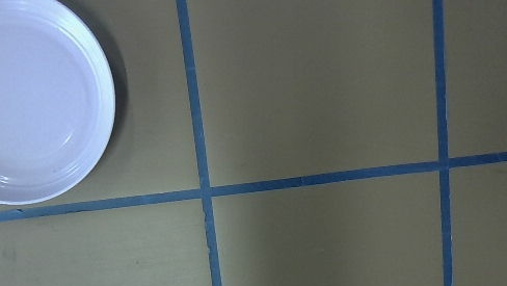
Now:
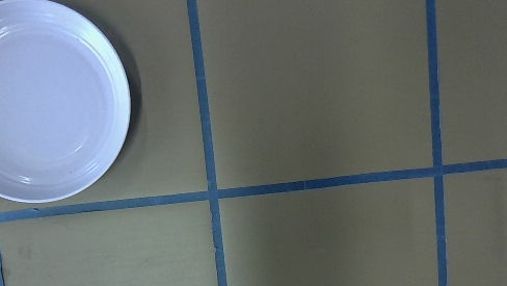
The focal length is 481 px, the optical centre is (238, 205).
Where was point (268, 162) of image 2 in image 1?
[263, 158]
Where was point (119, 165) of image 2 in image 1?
[106, 163]
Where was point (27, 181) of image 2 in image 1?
[9, 181]
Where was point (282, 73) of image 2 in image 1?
[277, 62]
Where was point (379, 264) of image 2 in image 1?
[381, 263]
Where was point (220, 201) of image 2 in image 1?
[213, 199]
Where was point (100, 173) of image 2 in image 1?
[85, 172]
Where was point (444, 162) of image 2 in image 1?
[450, 155]
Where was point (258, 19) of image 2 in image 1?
[250, 4]
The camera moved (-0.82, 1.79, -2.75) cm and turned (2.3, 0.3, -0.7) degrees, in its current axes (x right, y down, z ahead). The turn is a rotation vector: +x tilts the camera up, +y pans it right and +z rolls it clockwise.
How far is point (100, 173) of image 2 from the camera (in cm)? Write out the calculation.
Match in image 1: (85, 172)
Lens distortion: small
With the camera's turn undone = (85, 172) rotated by (-2.3, -0.3, 0.7) degrees = (83, 189)
Shift in x = 83 − 100 = -17 px
Pixels from centre = 83 − 238 = -155 px
Depth = (focal length × move right − pixels from centre × move ahead) ÷ shift = (481 × (-0.82) − (-155) × (-2.75)) ÷ (-17) = (-394.42 − 426.25) ÷ (-17) = -820.67 ÷ (-17) = 48.3 cm
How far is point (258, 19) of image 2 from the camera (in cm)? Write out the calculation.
Match in image 1: (250, 4)
Lens distortion: small
With the camera's turn undone = (250, 4) rotated by (-2.3, -0.3, 0.7) degrees = (250, 26)
Shift in x = 250 − 258 = -8 px, too small to triangulate
Estimated depth ≈ 49.0 cm
